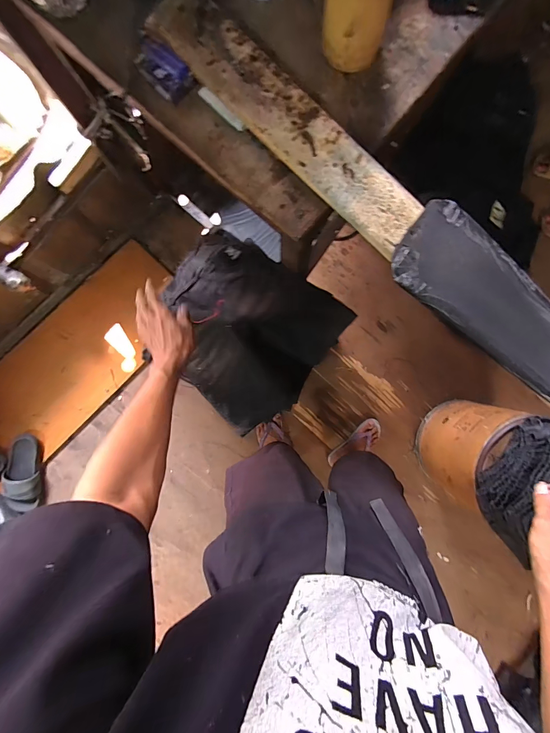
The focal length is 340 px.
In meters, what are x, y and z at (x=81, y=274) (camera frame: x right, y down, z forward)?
(-0.739, -0.350, 1.396)

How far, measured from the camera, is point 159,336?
578 mm

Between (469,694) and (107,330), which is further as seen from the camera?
(107,330)

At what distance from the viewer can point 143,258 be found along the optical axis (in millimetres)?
1422

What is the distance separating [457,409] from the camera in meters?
1.333

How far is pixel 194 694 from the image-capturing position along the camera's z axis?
188 mm

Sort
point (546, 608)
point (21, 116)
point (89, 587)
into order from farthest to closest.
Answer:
point (21, 116) → point (546, 608) → point (89, 587)

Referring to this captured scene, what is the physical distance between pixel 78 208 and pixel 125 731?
4.765 feet

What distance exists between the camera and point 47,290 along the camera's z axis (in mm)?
1349

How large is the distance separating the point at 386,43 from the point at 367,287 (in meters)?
0.918

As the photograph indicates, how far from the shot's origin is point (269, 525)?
506 mm

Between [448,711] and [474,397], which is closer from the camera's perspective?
[448,711]

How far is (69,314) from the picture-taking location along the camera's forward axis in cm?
138.8

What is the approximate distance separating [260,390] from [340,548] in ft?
1.635

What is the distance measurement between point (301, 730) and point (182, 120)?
0.737 metres

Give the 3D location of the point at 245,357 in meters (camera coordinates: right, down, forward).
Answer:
(-0.066, -0.019, 0.821)

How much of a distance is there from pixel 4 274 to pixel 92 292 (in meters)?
0.375

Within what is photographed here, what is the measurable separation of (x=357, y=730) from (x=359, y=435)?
1.243 meters

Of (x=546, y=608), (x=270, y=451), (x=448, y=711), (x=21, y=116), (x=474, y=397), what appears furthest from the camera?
(x=474, y=397)

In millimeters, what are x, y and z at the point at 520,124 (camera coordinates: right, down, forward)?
(908, -886, 1213)

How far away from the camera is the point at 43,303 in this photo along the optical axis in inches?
53.33

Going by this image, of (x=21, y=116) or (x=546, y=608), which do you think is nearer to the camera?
(x=546, y=608)

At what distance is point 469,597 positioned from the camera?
1512 millimetres
